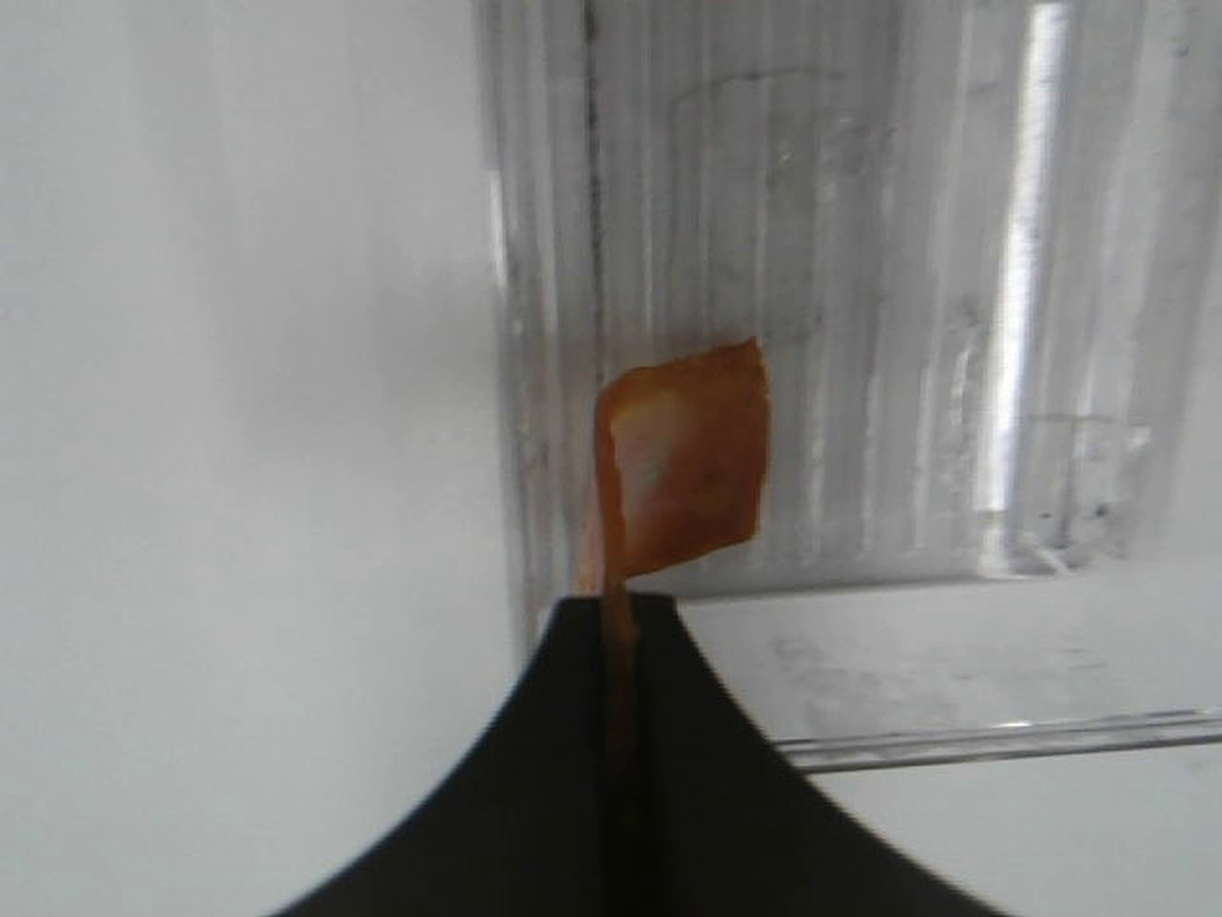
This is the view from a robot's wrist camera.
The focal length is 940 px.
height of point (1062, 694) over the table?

37 mm

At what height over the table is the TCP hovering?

78 mm

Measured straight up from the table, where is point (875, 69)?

0 mm

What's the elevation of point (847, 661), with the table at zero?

23 mm

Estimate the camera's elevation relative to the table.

183 mm

